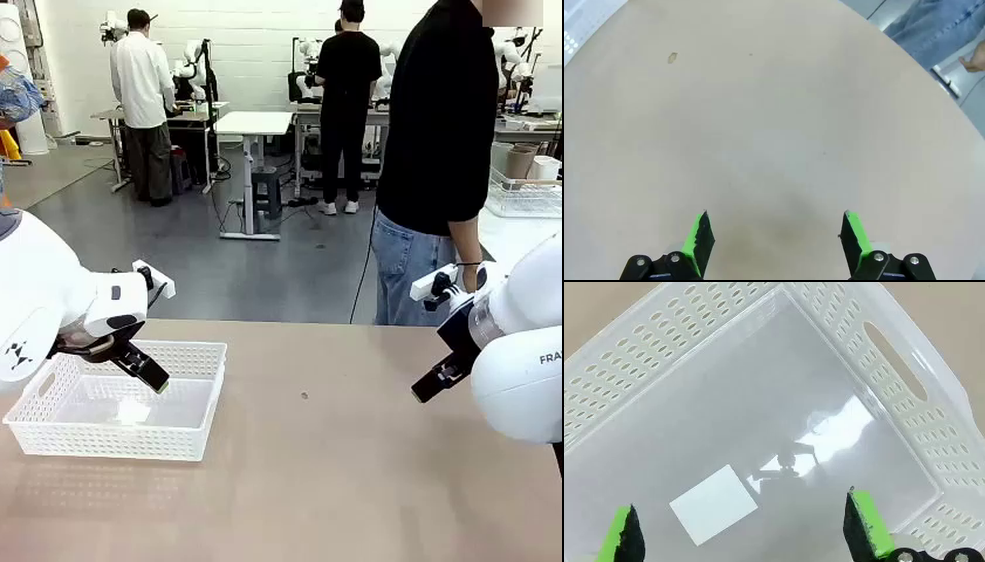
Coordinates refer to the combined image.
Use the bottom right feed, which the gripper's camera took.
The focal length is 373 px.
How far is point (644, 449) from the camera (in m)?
0.25
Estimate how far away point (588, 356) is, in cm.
19.9
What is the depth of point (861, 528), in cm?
11.1
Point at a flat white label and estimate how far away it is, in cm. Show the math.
Pixel: (714, 504)
Edges: (699, 484), (728, 528)
Size in the image = sqrt((728 - 699)^2 + (528 - 484)^2) = 53 px
True size ≈ 3.5 cm
Depth = focal length * true size / size in the image = 373 * 3.5 / 53 = 24.6 cm
